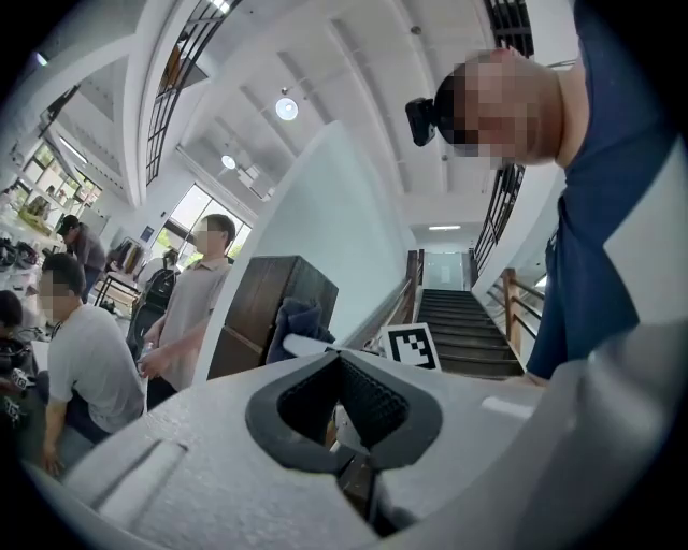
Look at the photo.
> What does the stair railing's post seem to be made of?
The post seems to be made of brown wood.
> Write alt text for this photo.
Fisheye view past a dark gripper in a bright, high-ceilinged room with a staircase and several people.
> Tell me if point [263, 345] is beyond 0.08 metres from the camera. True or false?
true
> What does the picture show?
A wide-angle view from a gripper shows a person in a dark blue top leaning in at the right, other people at the left, and a staircase behind a black-and-white square marker.
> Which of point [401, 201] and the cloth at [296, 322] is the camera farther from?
point [401, 201]
